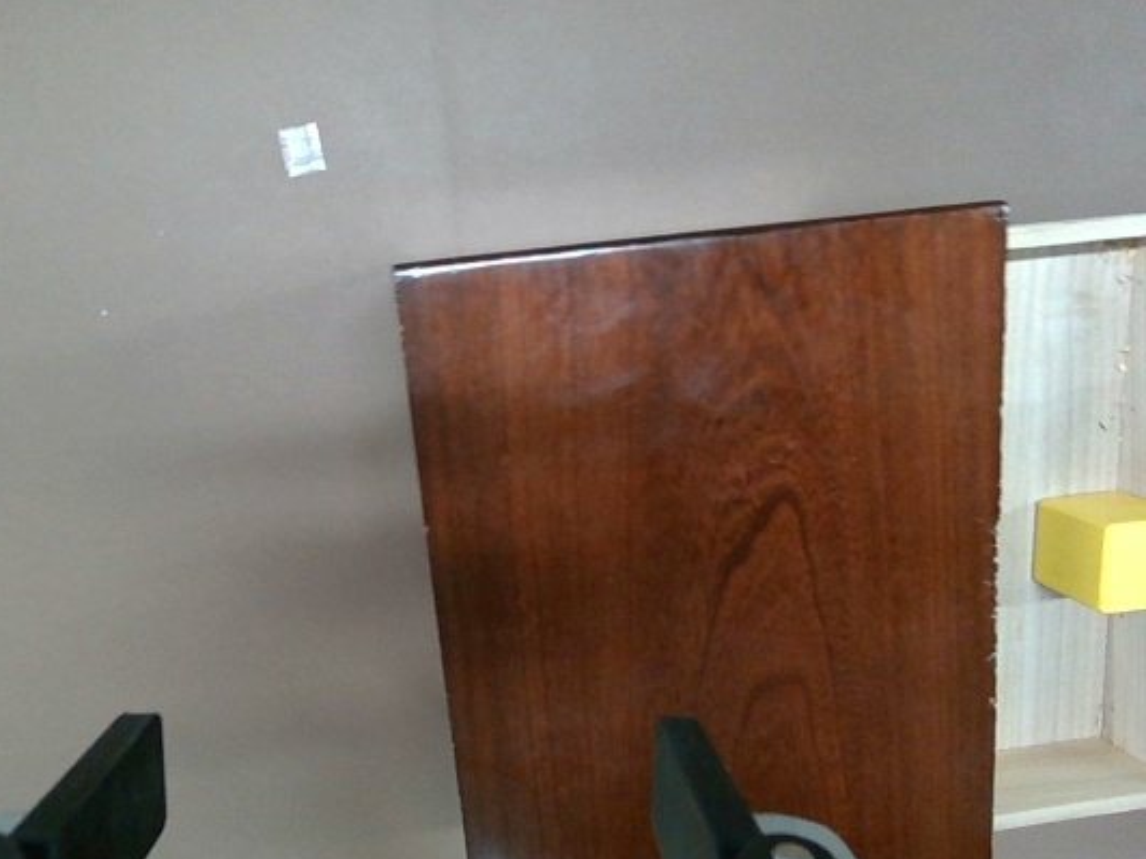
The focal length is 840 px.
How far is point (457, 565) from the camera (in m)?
0.363
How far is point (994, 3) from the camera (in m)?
0.527
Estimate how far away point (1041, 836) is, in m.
0.650
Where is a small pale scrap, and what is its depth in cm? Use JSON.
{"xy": [300, 143], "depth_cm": 52.8}
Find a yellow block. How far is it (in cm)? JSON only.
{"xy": [1091, 534], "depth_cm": 43.9}
